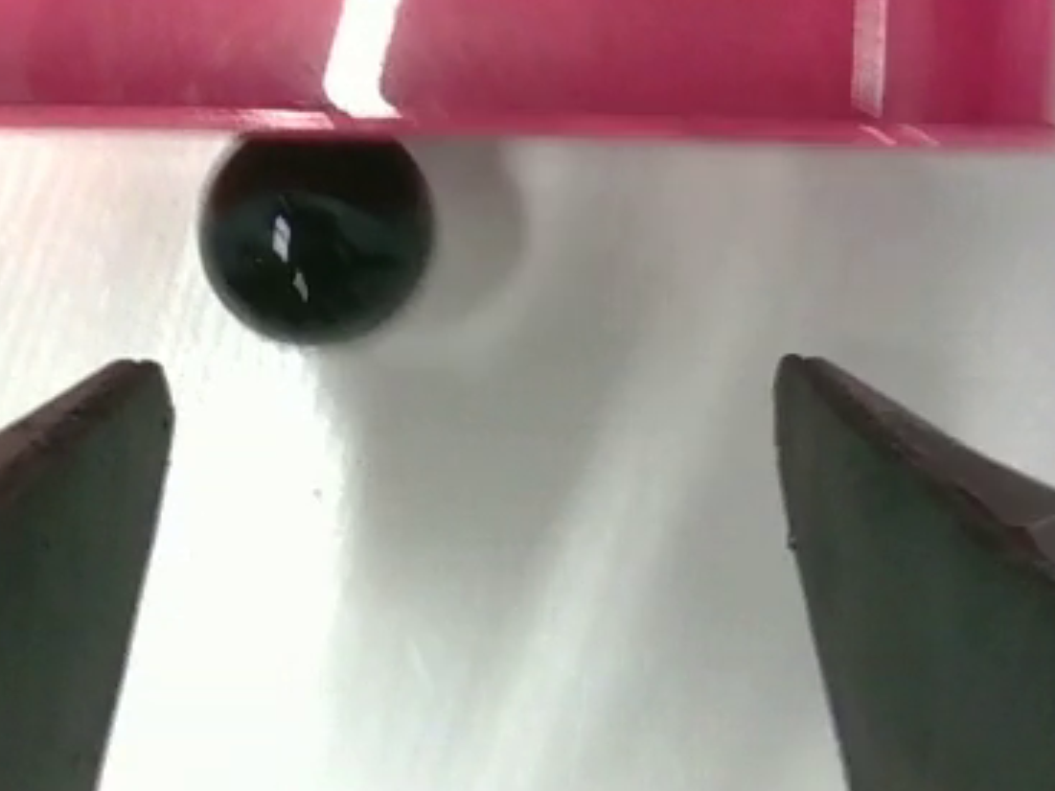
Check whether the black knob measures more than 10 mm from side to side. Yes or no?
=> Yes
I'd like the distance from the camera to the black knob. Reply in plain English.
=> Approximately 149 mm.
